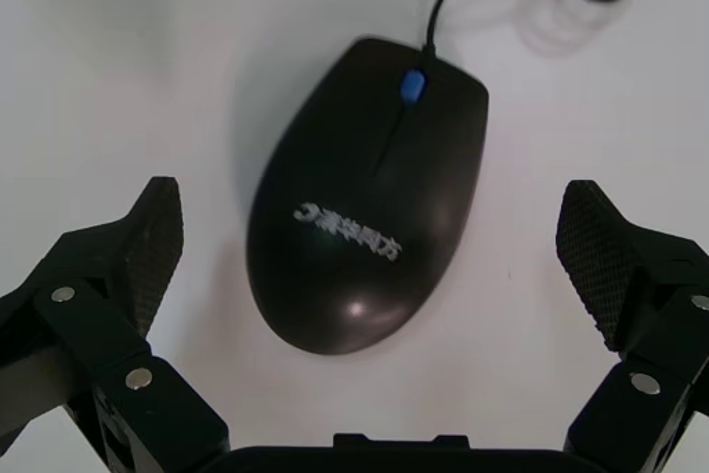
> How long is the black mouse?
It's about 96 millimeters long.
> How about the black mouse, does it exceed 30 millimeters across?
yep
